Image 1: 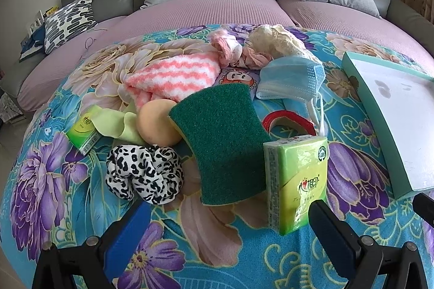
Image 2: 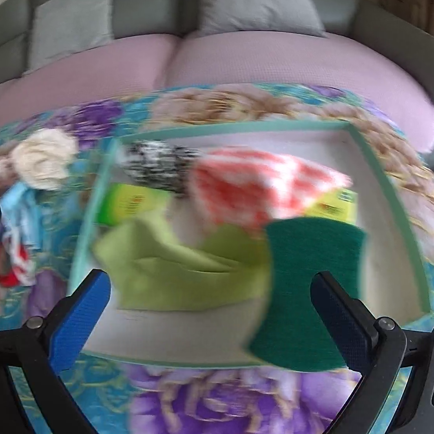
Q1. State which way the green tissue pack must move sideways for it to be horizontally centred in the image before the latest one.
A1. left

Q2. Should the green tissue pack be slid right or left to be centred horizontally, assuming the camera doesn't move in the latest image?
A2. right

